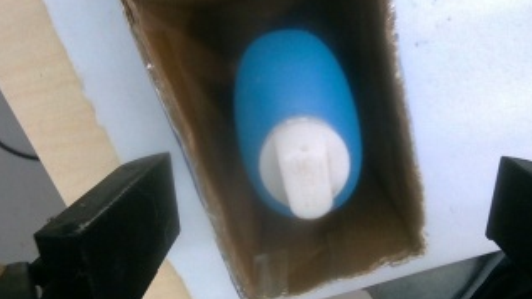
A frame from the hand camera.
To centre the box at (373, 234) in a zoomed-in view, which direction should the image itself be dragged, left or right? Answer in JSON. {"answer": "left"}
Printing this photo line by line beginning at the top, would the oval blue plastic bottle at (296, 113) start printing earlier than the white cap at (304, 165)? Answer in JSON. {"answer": "yes"}
